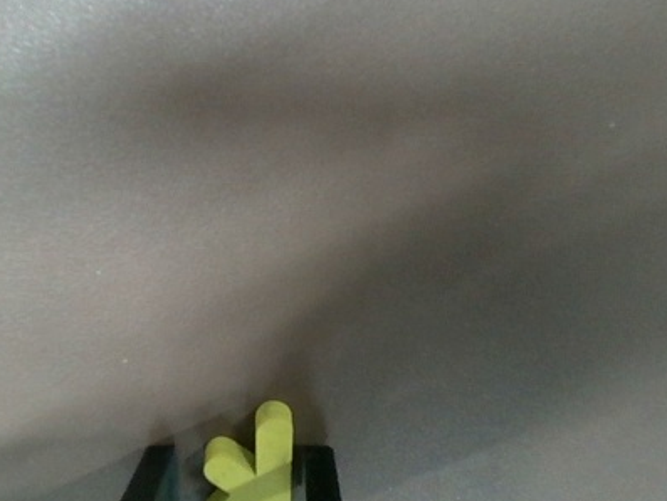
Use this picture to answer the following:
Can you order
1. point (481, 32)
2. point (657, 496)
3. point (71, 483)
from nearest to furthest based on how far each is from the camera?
point (481, 32), point (71, 483), point (657, 496)

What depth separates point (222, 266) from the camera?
139 millimetres

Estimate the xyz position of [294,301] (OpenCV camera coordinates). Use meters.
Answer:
(-0.009, 0.011, 0.144)

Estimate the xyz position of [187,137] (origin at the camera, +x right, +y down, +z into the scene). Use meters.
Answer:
(-0.030, -0.023, 0.129)

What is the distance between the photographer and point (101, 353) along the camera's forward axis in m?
0.142

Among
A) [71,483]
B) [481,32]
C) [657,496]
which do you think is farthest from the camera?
[657,496]

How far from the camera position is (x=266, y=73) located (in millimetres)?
128

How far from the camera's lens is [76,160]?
0.419 feet

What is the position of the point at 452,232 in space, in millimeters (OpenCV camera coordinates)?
(26, -4, 144)

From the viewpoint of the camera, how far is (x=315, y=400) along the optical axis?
0.153 m

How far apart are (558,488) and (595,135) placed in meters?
0.089

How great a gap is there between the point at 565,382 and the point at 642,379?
1.9 cm

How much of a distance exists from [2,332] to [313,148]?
0.078 metres

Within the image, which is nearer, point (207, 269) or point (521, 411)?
point (207, 269)

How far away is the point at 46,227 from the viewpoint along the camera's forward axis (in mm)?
131

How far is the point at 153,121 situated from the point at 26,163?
0.090ft

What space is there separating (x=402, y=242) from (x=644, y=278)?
0.188 ft

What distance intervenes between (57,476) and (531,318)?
117 millimetres

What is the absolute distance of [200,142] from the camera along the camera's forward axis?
0.427ft

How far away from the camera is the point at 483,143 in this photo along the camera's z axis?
13.8 cm

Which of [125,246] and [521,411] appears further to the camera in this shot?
[521,411]

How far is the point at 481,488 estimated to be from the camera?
167 millimetres

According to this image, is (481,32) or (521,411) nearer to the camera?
(481,32)
